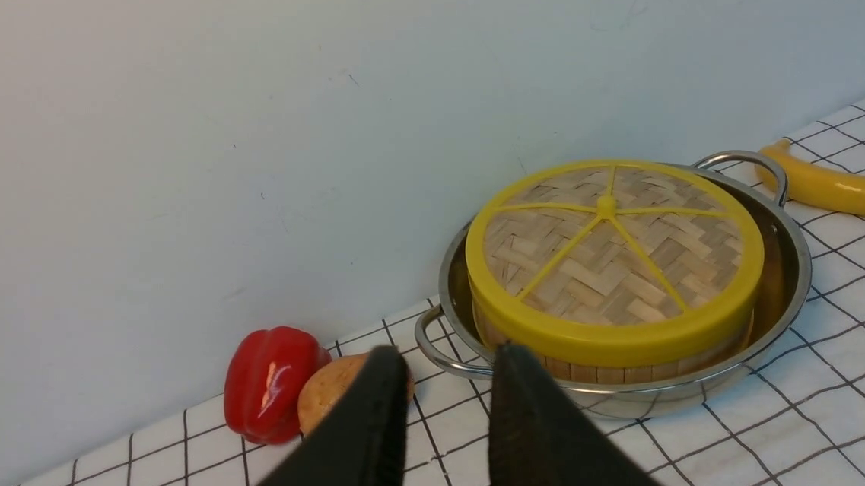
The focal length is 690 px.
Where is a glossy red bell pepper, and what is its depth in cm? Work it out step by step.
Position in the image: (281, 354)
Opposite edges: (246, 439), (295, 328)
Span in pixels = √((295 − 246)² + (439 − 328)²) = 121 px
Physical span ≈ 9.0 cm
Depth = focal length × physical span ÷ span in pixels = 690 × 9.0 ÷ 121 = 51.3 cm
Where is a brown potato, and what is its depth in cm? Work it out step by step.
Position in the image: (325, 389)
Opposite edges: (299, 420), (351, 355)
Span in pixels = √((351 − 299)² + (420 − 355)²) = 83 px
Physical span ≈ 6.0 cm
Depth = focal length × physical span ÷ span in pixels = 690 × 6.0 ÷ 83 = 49.9 cm
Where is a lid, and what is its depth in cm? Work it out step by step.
Position in the image: (615, 244)
Opposite edges: (468, 263), (761, 263)
Span in pixels = 761 − 468 = 293 px
Physical span ≈ 20.8 cm
Depth = focal length × physical span ÷ span in pixels = 690 × 20.8 ÷ 293 = 49.0 cm
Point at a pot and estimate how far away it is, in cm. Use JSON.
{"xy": [653, 398], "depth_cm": 43.8}
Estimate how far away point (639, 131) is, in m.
0.665
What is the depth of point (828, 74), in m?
0.721
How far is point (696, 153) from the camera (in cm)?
70.5
